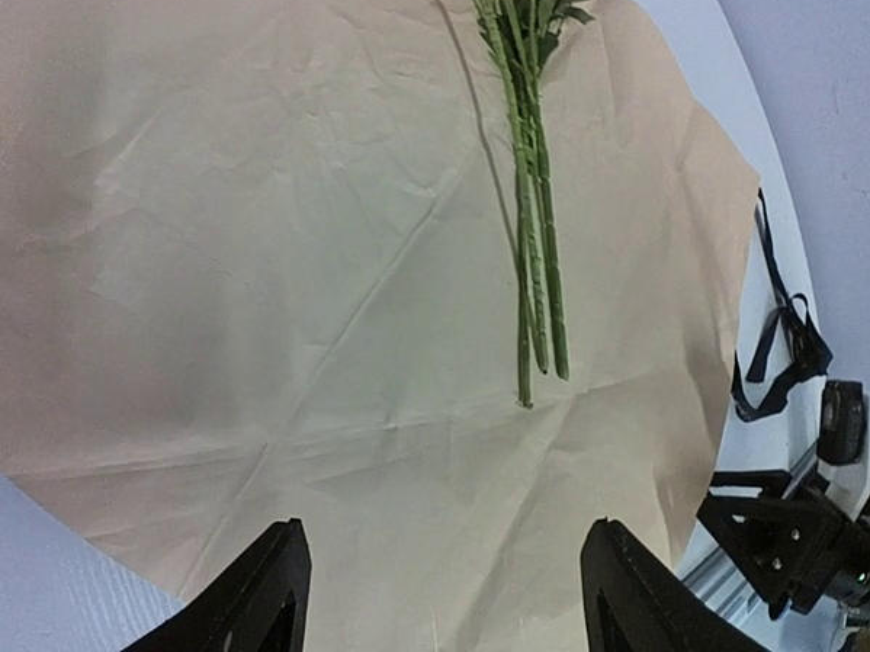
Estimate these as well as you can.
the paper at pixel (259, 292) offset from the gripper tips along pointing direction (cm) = 12
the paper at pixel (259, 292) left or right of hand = left
